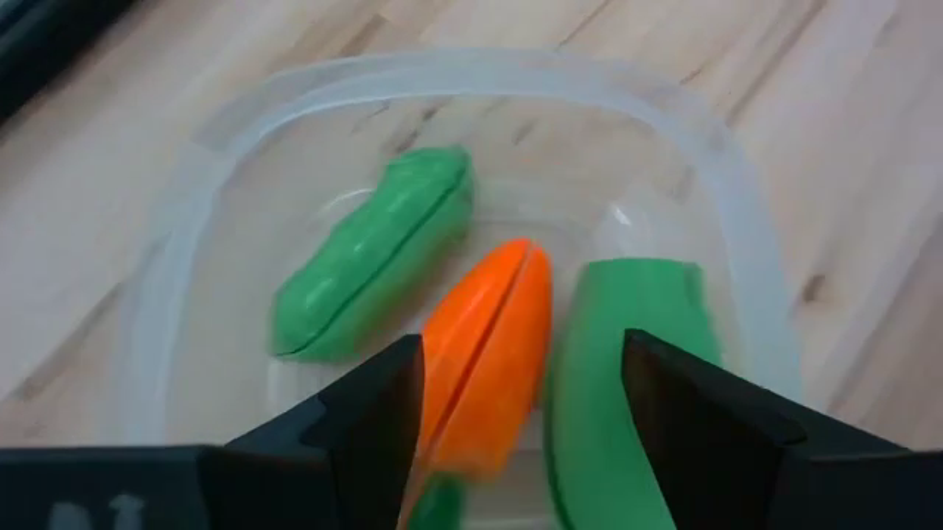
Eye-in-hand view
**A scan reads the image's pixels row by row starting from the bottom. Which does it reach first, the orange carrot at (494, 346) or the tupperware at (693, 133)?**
the orange carrot

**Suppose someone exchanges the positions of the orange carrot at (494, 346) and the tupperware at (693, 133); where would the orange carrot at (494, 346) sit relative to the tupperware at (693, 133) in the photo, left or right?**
right

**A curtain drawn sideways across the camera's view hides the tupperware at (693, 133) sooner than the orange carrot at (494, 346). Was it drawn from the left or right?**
right

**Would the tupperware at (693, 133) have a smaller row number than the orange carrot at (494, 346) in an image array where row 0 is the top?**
yes

